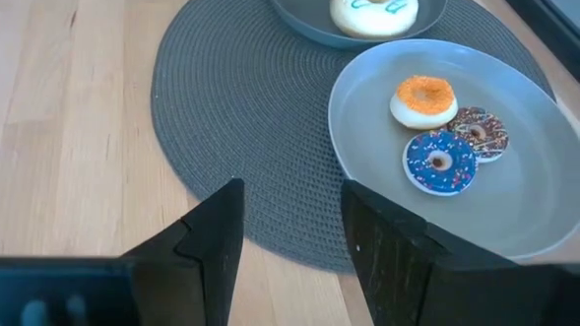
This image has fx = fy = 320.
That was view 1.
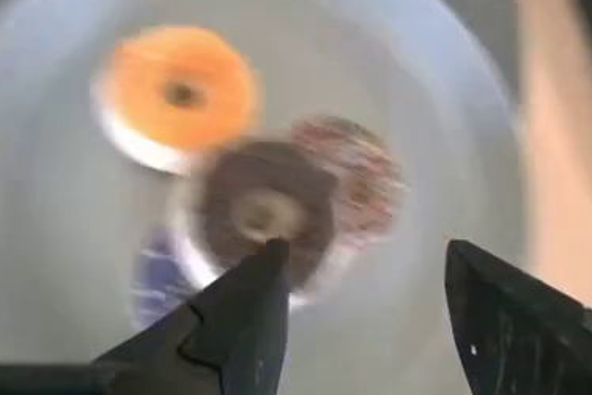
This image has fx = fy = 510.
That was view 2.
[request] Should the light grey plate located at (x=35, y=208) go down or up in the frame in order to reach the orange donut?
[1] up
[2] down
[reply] 1
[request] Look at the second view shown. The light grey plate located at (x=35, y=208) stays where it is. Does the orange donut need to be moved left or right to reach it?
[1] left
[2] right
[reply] 1
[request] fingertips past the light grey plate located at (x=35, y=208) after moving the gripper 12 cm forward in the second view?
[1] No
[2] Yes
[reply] 2
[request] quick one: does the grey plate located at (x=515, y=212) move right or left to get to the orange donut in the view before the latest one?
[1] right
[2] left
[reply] 2
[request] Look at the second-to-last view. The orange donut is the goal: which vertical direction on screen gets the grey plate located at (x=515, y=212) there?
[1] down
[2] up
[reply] 2
